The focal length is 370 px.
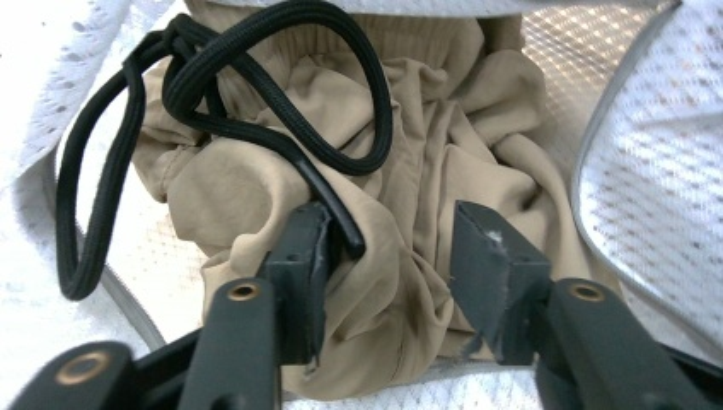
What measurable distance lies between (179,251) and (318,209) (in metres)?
0.153

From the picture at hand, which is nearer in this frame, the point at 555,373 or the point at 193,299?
the point at 555,373

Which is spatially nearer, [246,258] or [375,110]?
[246,258]

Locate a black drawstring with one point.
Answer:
(278, 103)

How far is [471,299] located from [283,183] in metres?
0.054

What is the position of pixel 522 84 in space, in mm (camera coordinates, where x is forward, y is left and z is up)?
(192, -84, 63)

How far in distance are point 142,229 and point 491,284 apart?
0.719 ft

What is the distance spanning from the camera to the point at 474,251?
0.084 m

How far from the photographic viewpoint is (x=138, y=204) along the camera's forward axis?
23.5cm

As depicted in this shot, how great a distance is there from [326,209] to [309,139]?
0.021 metres

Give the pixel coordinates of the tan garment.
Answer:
(401, 154)

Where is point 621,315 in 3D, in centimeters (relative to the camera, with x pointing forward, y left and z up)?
(5.8, -4.1, -1.7)

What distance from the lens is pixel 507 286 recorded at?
70mm

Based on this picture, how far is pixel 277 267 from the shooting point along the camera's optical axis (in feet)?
0.233

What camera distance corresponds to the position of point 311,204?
0.098 meters

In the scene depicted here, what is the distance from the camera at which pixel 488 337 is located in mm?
76

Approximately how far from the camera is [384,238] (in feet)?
0.313

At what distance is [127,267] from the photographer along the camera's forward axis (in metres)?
0.212

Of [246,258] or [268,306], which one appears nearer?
[268,306]
